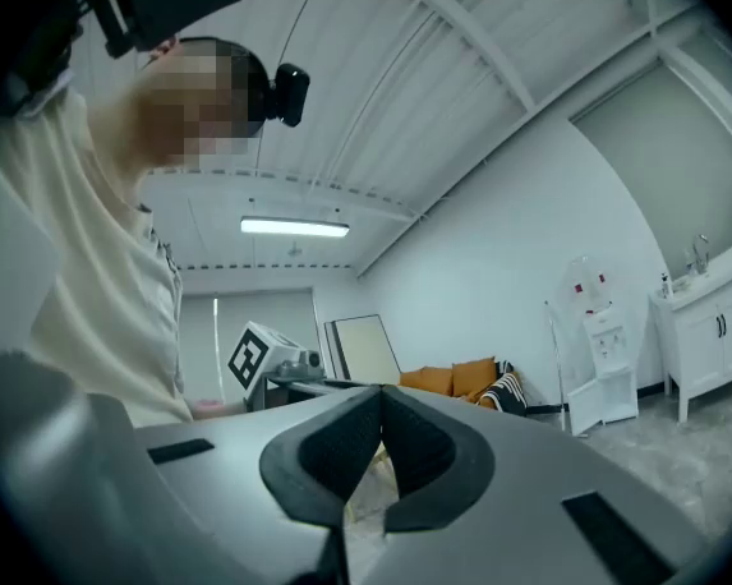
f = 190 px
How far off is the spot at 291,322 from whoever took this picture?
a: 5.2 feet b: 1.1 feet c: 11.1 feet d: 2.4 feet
c: 11.1 feet
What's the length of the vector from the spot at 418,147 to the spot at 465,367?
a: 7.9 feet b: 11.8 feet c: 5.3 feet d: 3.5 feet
a: 7.9 feet
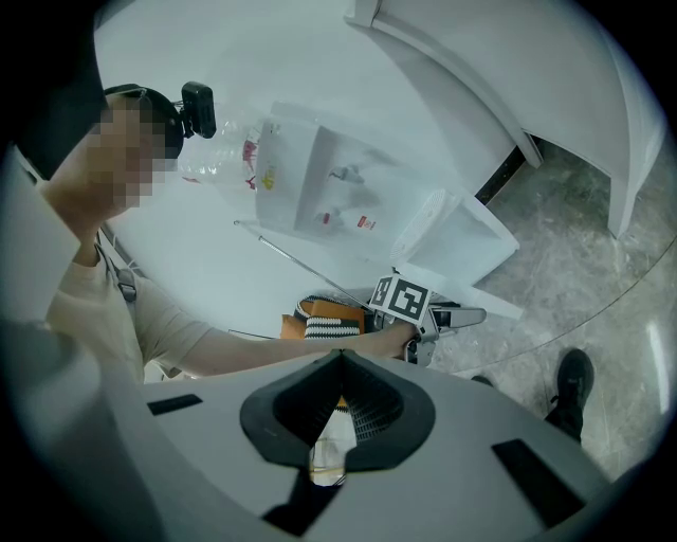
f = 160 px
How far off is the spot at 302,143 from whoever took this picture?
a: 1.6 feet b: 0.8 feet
b: 0.8 feet
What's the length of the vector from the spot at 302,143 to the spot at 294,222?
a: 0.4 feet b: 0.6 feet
b: 0.6 feet
